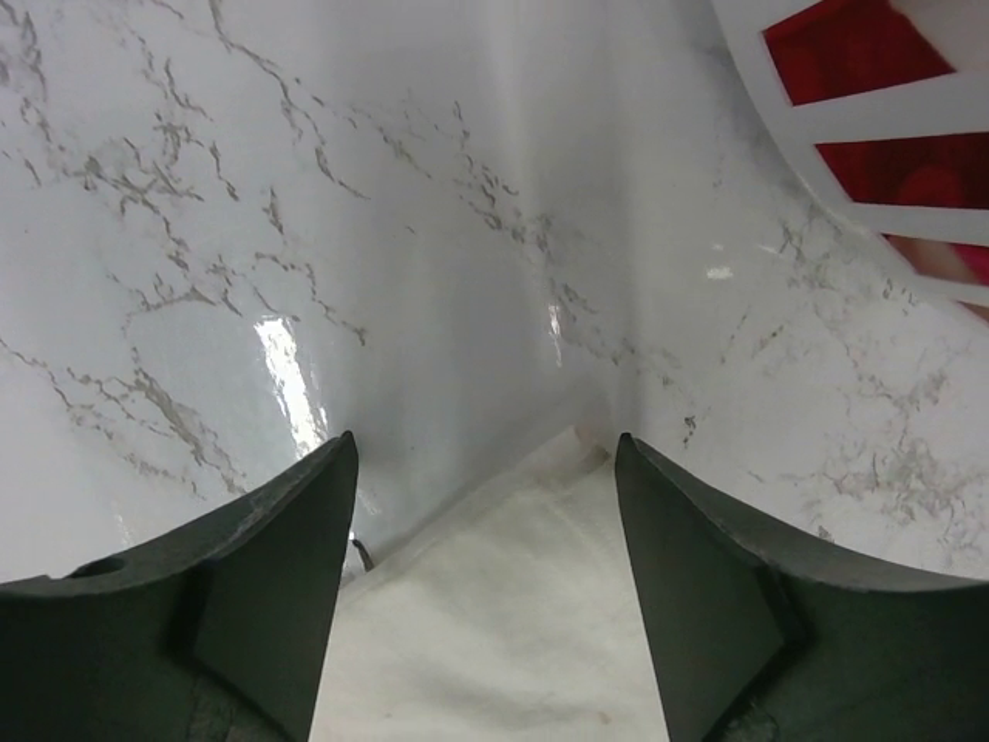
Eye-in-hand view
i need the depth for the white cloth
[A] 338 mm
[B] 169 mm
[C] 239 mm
[B] 169 mm
